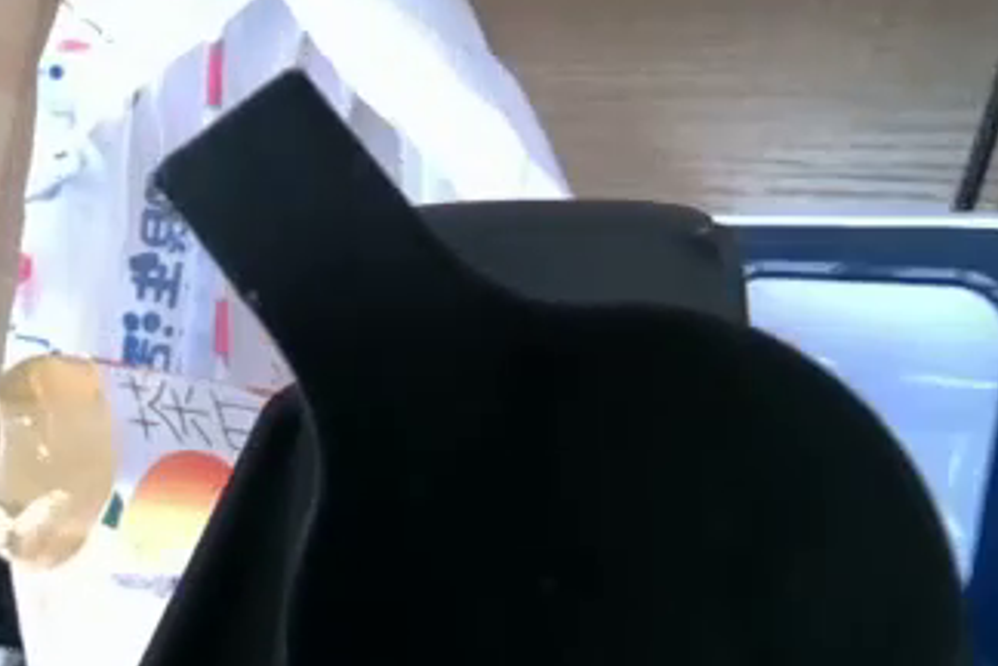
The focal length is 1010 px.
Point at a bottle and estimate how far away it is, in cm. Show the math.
Pixel: (75, 457)
Edges: (36, 569), (75, 360)
Span in the image = √((75 - 36)² + (569 - 360)²) = 213 px
True span ≈ 6.6 cm
Distance from the camera = focal length × true span / span in the image = 1010 × 6.6 / 213 = 31.3 cm
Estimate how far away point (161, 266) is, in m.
0.451
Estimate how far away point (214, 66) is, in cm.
42.3
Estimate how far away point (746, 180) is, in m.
0.307
